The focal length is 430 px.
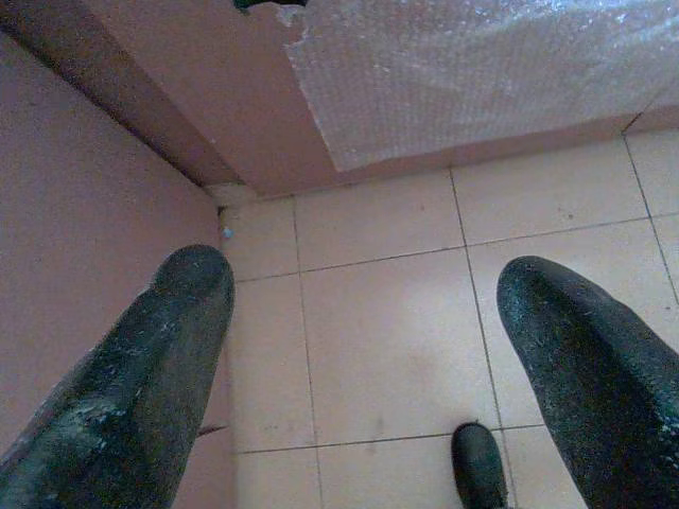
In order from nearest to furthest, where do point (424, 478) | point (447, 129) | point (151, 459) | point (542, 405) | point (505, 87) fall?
point (151, 459) → point (542, 405) → point (505, 87) → point (447, 129) → point (424, 478)

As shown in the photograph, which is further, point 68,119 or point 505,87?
point 505,87

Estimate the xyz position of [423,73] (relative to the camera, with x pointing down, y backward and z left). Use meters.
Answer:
(-0.194, -0.458, -0.088)

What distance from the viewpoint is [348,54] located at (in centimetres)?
41.9

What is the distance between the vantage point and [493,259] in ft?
2.33

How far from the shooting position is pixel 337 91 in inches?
18.66

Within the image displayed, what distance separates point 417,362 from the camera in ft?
2.28

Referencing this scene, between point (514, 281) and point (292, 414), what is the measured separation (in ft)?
2.25

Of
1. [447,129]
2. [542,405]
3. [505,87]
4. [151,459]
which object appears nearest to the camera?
[151,459]

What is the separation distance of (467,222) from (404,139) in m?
0.22

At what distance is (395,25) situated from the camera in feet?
1.27

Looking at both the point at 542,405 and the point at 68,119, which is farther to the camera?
the point at 68,119

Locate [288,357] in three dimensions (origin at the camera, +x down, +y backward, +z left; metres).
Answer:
(0.181, -0.740, 0.094)

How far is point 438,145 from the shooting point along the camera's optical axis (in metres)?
0.62

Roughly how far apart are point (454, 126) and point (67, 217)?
46.8 centimetres

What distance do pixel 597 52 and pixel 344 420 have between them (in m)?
0.61

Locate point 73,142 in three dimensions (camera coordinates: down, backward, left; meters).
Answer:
(-0.111, -0.423, 0.268)

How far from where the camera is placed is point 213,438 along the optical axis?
25.87 inches

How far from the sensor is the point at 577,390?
0.07 m

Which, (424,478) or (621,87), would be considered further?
(424,478)

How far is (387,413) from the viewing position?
686 millimetres

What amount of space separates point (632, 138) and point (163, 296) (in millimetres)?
842

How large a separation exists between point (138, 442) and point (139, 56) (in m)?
0.43
